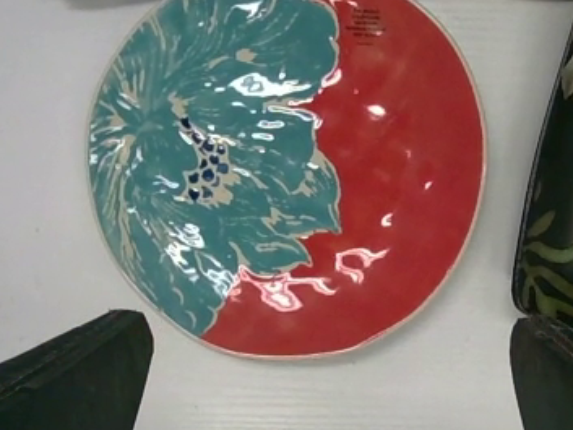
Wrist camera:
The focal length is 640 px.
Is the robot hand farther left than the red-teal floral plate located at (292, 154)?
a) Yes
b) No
b
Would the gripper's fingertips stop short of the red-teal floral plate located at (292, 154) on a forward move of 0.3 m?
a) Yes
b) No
b
